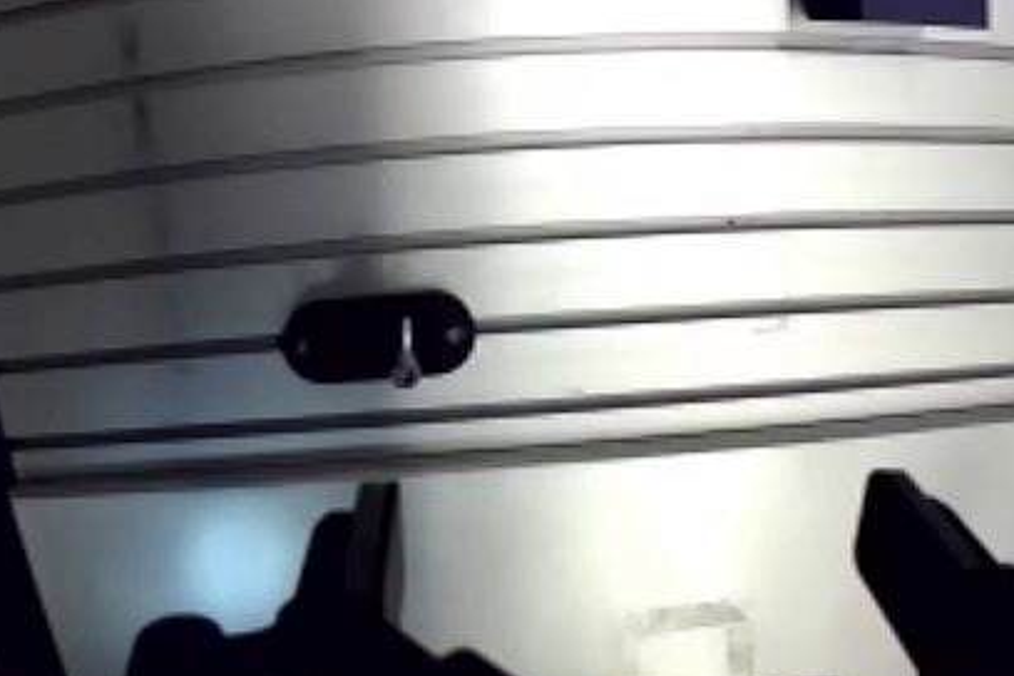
Give me the width of the black oval holder, please. In inches, please.
1.8 inches
What would the black oval holder measure tip to tip? In inches, please.
4.2 inches
